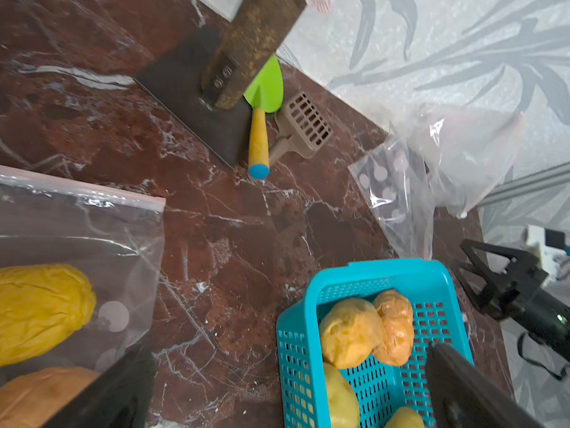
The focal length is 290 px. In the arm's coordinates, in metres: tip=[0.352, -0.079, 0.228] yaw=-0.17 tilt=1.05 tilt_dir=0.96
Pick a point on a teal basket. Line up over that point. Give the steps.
Teal basket: pixel (386, 387)
Spot straight below the gripper: (144, 345)
Error right in the image ≈ 0.326 m
Error up in the image ≈ -0.055 m
Image right, in the arm's axes = (cos(yaw), sin(yaw)) = (cos(-0.17), sin(-0.17)) = (0.986, -0.169)
Image up, in the arm's axes = (-sin(yaw), cos(yaw)) = (0.169, 0.986)
Move = error right × image right + error up × image up = 0.326 × (0.986, -0.169) + (-0.055) × (0.169, 0.986) = (0.312, -0.109) m
Target = tip + move = (0.352, -0.079) + (0.312, -0.109) = (0.664, -0.188) m
Distance to move = √(0.312² + (-0.109)²) = 0.330 m
Lined up before the move (within 0.02 m)? 0.330 ≥ 0.02, so no
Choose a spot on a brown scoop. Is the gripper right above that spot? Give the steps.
Brown scoop: pixel (304, 128)
Spot straight below the gripper: (144, 345)
Error right in the image ≈ 0.161 m
Error up in the image ≈ 0.272 m
Image right, in the arm's axes = (cos(yaw), sin(yaw)) = (cos(-0.17), sin(-0.17)) = (0.986, -0.169)
Image up, in the arm's axes = (-sin(yaw), cos(yaw)) = (0.169, 0.986)
Move = error right × image right + error up × image up = 0.161 × (0.986, -0.169) + 0.272 × (0.169, 0.986) = (0.205, 0.241) m
Target = tip + move = (0.352, -0.079) + (0.205, 0.241) = (0.557, 0.162) m
Distance to move = √(0.205² + 0.241²) = 0.316 m
Lined up (within 0.02 m)? 0.316 ≥ 0.02, so no
